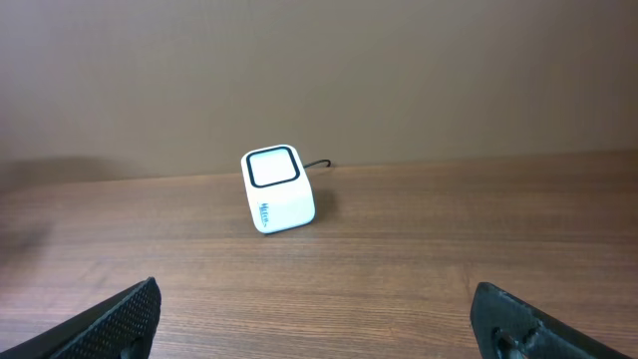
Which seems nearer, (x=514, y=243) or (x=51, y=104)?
(x=514, y=243)

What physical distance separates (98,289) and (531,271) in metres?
0.507

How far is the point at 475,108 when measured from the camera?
55.3 cm

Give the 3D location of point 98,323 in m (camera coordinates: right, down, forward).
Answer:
(-0.047, 0.031, 0.068)

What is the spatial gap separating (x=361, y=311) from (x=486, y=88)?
0.429 meters

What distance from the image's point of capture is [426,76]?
54.2cm

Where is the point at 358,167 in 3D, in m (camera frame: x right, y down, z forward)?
(0.083, -0.023, 0.630)

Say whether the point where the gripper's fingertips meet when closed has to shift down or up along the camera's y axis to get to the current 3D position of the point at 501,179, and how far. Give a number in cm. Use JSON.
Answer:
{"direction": "up", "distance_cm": 3.5}

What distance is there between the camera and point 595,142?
548 millimetres

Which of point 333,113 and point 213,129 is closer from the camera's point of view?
point 333,113

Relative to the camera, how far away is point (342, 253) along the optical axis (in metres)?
0.403

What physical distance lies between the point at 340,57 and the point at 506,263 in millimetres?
397

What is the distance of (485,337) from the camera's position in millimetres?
87

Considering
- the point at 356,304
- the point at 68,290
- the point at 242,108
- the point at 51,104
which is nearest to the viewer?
the point at 356,304

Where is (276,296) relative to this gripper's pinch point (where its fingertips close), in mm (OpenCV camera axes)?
(-42, 94, 257)

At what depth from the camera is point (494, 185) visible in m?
0.495

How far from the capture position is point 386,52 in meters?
0.535

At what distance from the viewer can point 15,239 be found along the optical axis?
1.814 feet

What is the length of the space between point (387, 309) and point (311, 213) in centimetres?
18.7

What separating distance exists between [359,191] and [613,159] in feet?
1.361

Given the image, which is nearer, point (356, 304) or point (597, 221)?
point (356, 304)

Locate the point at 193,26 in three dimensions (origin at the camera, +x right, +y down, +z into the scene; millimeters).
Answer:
(-215, -268, 566)

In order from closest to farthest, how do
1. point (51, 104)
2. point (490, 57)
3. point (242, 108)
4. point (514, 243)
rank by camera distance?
point (514, 243) → point (490, 57) → point (242, 108) → point (51, 104)

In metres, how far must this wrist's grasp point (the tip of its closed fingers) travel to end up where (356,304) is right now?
0.255

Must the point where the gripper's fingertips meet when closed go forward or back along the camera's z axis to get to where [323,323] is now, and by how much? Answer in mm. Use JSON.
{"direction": "forward", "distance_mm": 218}

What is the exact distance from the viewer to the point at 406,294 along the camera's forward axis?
330 mm

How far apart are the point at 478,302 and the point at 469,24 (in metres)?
0.525
